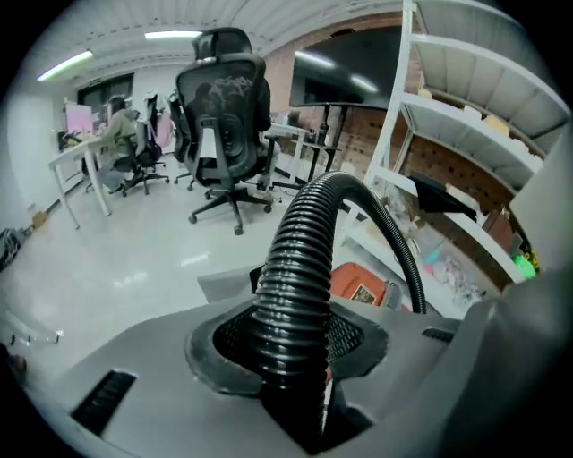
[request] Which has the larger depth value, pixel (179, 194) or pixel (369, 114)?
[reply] Between pixel (179, 194) and pixel (369, 114), the object deeper in the scene is pixel (179, 194).
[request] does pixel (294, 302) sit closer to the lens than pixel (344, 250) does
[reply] Yes
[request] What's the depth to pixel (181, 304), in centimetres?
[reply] In camera coordinates, pixel (181, 304) has a depth of 49.0 centimetres.
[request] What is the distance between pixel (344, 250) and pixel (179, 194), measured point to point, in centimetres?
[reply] The vector from pixel (344, 250) to pixel (179, 194) has a length of 171.3 centimetres.
